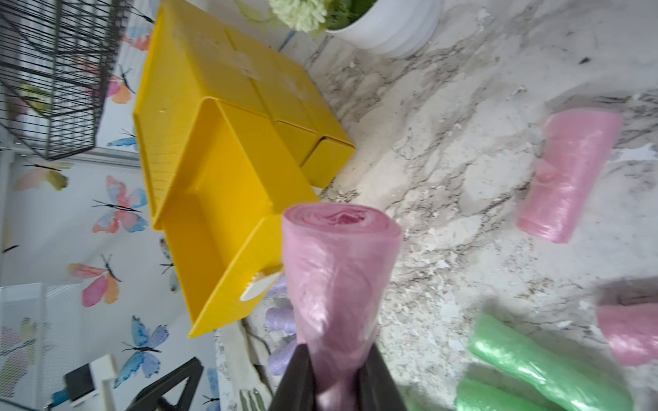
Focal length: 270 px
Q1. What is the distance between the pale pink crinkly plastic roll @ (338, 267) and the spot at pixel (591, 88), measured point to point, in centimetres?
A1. It's about 30.0 cm.

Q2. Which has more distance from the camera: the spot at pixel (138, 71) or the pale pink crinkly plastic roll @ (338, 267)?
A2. The farther one is the spot at pixel (138, 71).

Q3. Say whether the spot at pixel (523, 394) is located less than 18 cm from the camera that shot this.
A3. no

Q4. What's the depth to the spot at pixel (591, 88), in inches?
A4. 9.3 in, roughly.

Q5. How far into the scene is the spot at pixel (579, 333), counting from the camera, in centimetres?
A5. The depth is 23.5 cm.

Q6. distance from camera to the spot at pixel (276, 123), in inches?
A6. I'd say 11.7 in.

